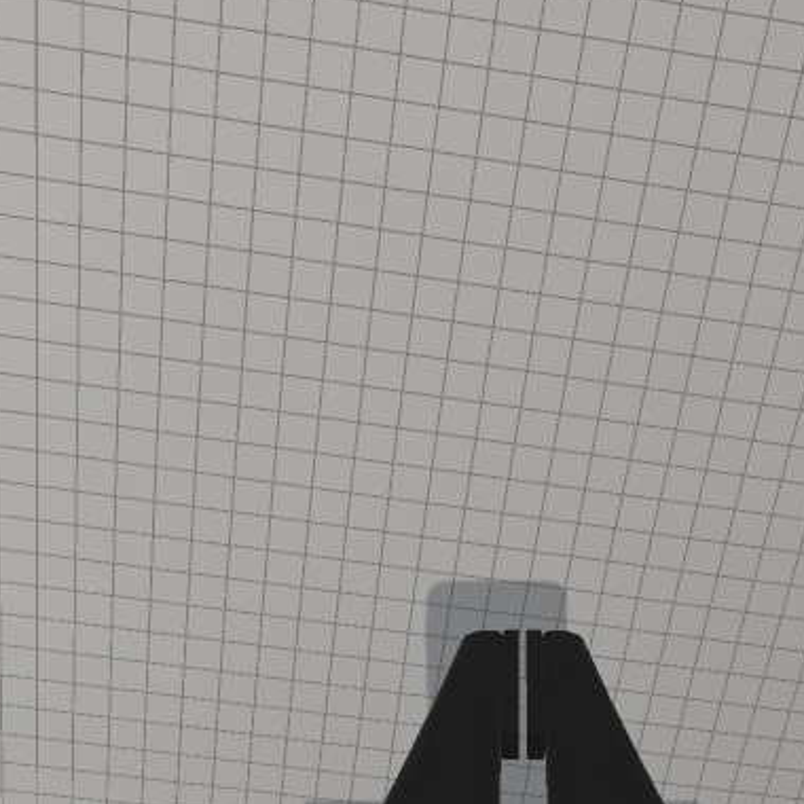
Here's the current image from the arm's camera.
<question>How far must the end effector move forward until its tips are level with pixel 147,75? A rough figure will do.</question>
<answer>Looks like 12 cm.</answer>
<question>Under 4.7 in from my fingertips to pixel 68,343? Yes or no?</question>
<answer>No</answer>
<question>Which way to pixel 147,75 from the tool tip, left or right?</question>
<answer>For pixel 147,75, it's left.</answer>
